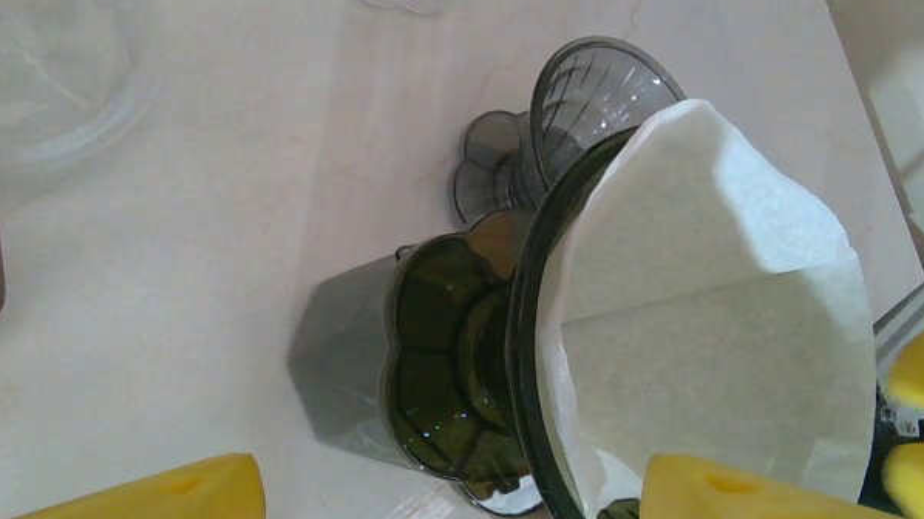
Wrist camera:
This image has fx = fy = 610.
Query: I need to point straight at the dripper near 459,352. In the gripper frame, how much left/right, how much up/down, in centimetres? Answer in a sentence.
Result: It's 0.2 centimetres to the right and 3.2 centimetres down.
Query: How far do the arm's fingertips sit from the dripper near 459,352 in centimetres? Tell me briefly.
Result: Around 8.9 centimetres, I'd say.
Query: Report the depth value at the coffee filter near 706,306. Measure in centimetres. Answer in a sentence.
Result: It's about 15.8 centimetres away.
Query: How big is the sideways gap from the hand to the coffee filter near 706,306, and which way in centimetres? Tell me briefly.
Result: 6.7 centimetres to the right, more or less.
